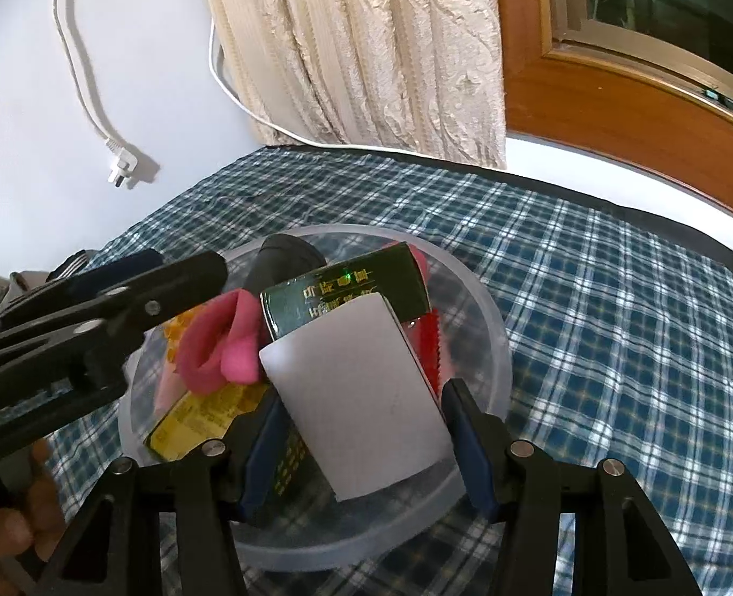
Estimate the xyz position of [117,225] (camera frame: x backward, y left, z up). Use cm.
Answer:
(-39.8, 39.0, 11.3)

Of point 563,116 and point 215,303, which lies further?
point 563,116

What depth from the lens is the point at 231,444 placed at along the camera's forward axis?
76mm

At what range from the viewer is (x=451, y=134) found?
0.372m

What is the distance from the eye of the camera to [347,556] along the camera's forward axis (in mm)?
90

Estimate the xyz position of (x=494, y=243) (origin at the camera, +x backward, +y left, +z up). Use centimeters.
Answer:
(-26.4, -10.9, 4.7)

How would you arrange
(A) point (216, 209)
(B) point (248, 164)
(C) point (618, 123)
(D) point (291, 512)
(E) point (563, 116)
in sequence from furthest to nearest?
(B) point (248, 164)
(A) point (216, 209)
(E) point (563, 116)
(C) point (618, 123)
(D) point (291, 512)

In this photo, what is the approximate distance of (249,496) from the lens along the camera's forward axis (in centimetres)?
6.5

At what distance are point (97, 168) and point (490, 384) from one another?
0.544 metres

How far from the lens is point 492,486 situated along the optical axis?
0.211 feet

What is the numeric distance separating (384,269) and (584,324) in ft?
0.502

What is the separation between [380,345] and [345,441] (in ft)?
0.104

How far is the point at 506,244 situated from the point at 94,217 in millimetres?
545

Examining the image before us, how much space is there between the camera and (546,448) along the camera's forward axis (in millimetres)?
137

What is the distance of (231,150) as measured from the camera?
51.5cm

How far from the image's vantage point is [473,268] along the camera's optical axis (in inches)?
9.56

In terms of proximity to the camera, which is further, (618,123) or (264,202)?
(264,202)

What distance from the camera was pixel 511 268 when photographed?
0.239 meters

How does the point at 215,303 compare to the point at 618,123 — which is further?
the point at 618,123

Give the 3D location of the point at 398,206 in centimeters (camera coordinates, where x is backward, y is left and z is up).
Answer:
(-32.5, -3.3, 9.3)

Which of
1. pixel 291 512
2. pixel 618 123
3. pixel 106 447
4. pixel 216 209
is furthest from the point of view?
pixel 216 209

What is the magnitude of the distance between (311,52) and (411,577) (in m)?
0.524

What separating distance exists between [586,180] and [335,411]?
39.0cm
